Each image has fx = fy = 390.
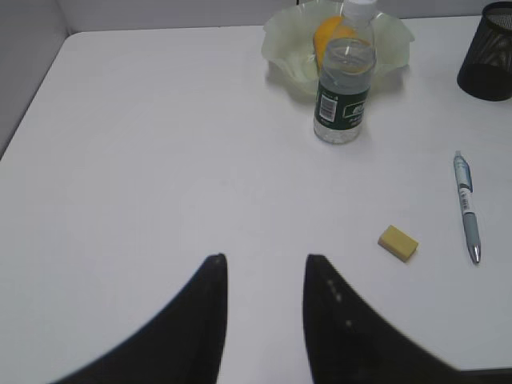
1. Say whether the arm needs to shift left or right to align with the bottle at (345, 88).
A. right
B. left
A
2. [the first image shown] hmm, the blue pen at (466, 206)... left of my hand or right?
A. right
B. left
A
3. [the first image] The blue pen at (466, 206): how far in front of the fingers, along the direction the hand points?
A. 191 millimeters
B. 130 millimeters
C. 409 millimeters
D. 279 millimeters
D
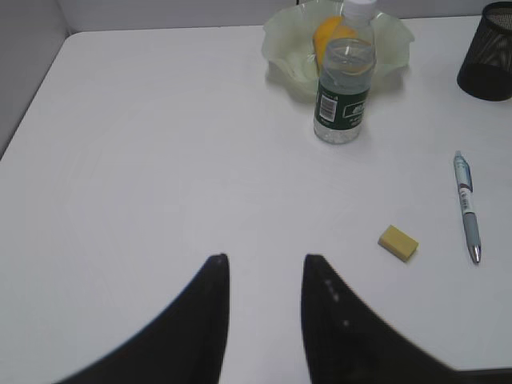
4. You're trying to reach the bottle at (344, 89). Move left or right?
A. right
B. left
A
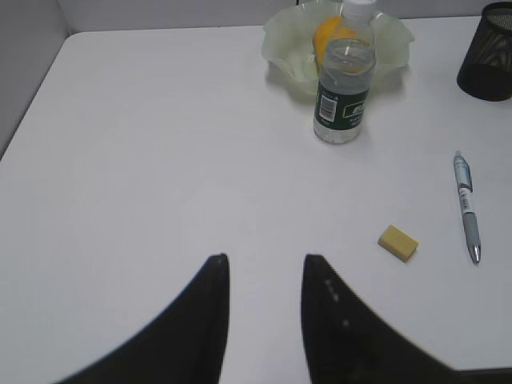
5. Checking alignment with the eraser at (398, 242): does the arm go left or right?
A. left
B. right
B
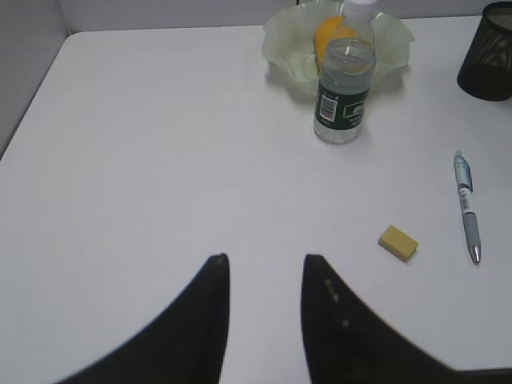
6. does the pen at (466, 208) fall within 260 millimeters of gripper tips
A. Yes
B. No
B
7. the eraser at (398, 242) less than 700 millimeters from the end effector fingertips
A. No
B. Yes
B
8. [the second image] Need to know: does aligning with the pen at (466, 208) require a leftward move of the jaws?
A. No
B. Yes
A
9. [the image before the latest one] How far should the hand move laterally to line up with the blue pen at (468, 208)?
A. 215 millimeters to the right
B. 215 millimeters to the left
A
